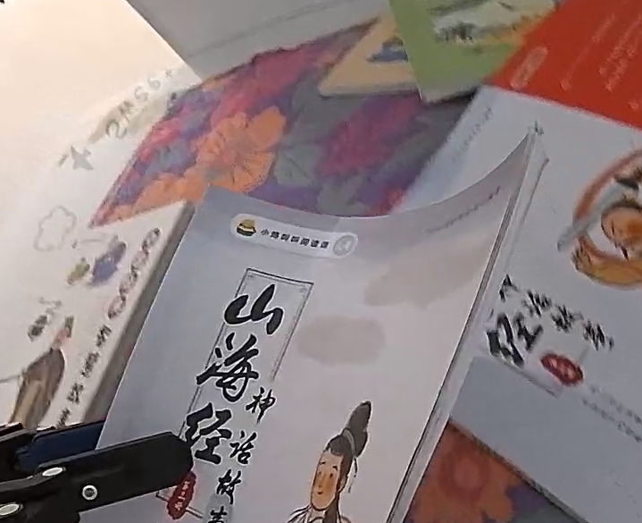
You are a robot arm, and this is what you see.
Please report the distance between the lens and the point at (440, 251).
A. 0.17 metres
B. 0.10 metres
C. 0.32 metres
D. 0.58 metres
A
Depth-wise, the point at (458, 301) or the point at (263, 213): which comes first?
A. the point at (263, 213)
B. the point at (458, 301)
B
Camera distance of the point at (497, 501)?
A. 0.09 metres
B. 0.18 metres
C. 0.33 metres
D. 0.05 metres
B
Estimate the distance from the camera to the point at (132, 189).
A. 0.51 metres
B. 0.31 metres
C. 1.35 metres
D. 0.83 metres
A
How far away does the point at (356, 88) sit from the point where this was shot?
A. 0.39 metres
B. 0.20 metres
A
